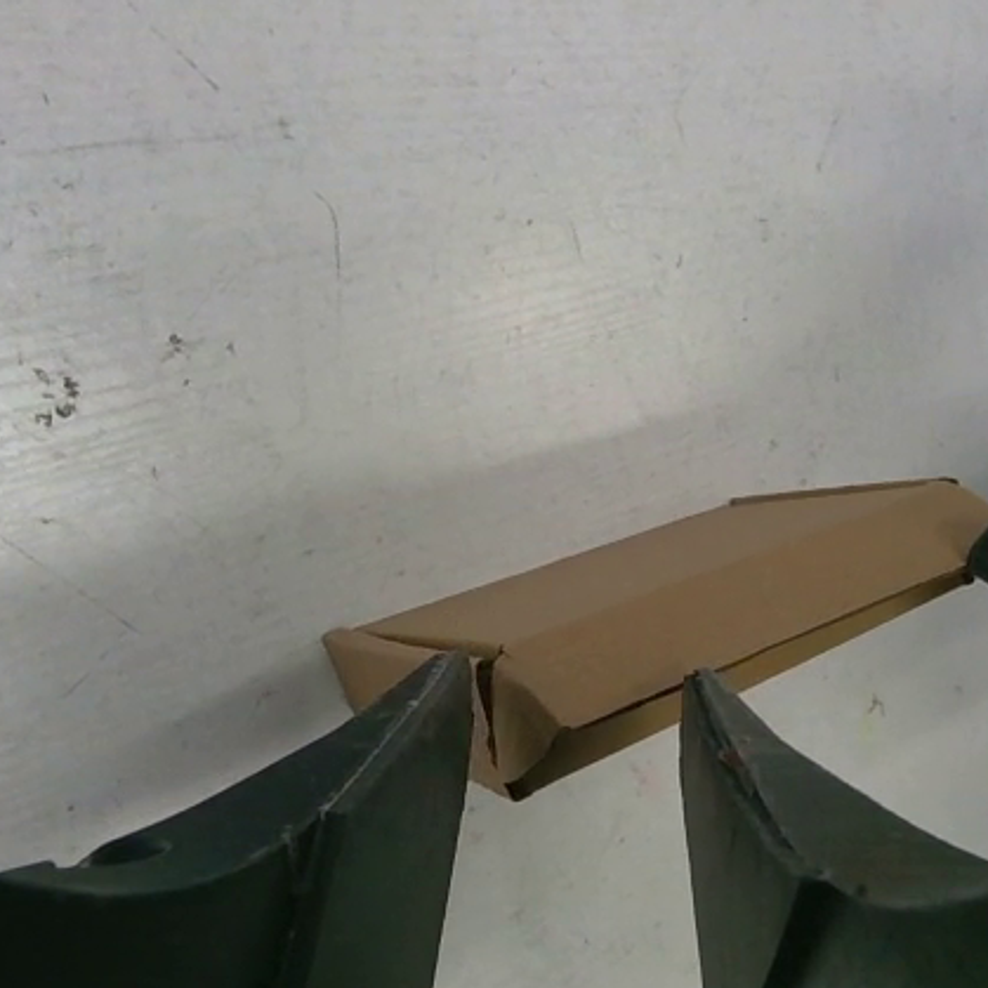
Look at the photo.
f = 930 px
Q1. I need the approach-axis distance from the fingertips to the cardboard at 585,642.
A1. About 1.4 centimeters.

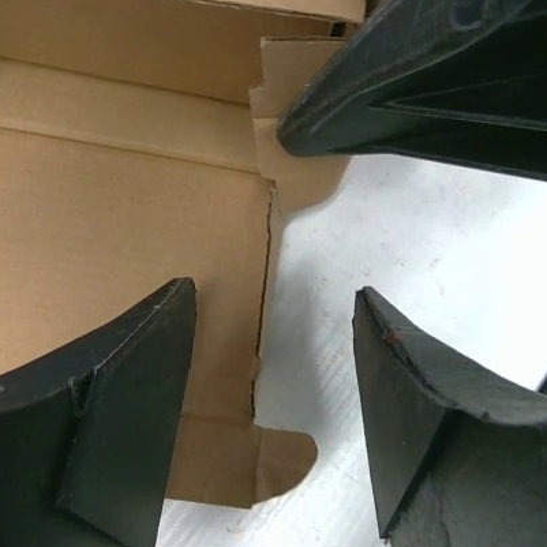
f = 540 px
Q2. I need the approach-axis distance from the fingertips to the cardboard at 77,49.
A2. About 6.3 centimeters.

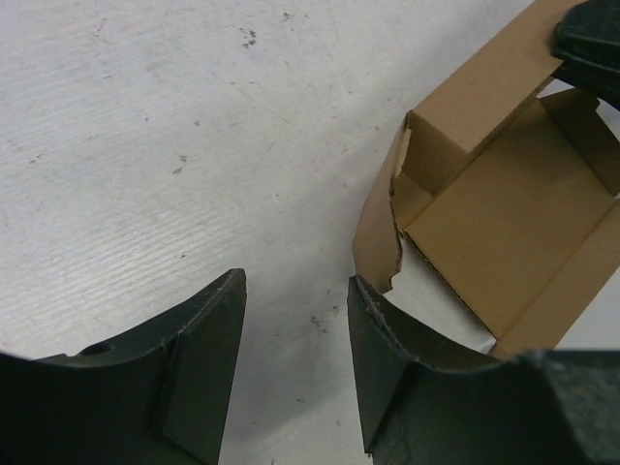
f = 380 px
Q3. I need the approach-axis distance from the fingertips to the cardboard at 498,178.
A3. About 8.7 centimeters.

